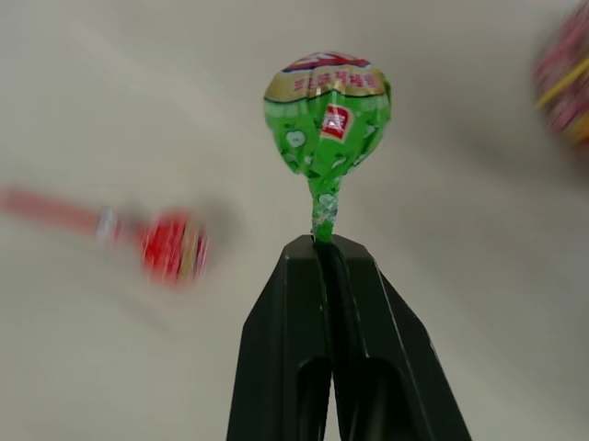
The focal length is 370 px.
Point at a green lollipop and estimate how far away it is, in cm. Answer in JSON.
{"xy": [328, 106], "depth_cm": 8.6}
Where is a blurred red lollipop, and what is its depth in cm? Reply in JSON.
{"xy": [173, 247], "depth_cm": 17.6}
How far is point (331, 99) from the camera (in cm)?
8.6
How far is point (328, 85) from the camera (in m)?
0.09
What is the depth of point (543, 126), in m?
0.22
